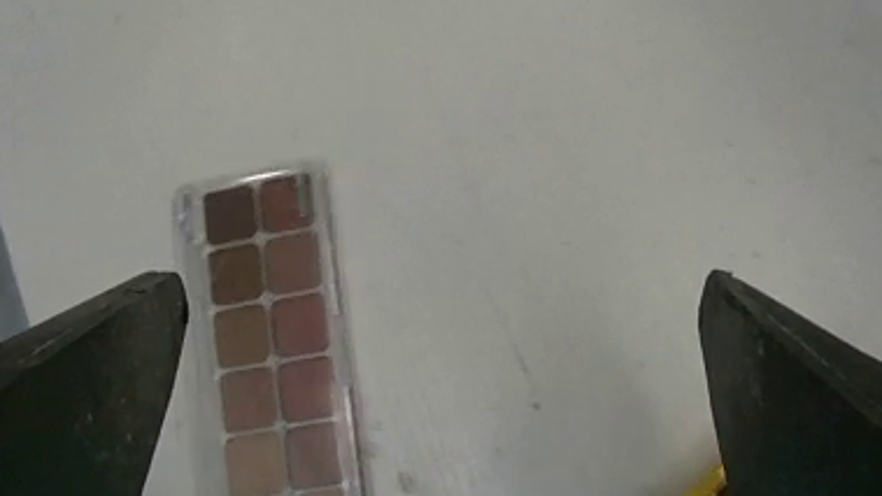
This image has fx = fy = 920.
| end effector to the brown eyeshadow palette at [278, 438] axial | 4.4 cm |
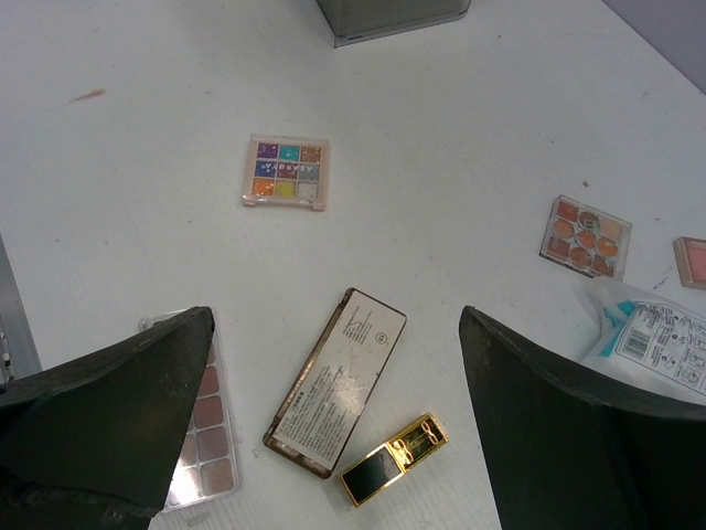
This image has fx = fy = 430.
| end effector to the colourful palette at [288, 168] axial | 23.2 cm |
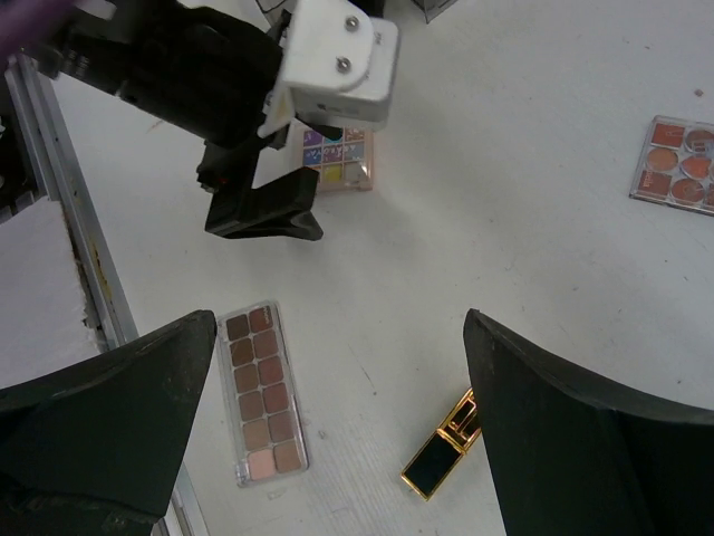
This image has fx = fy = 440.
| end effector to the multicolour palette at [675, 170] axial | 17.2 cm |
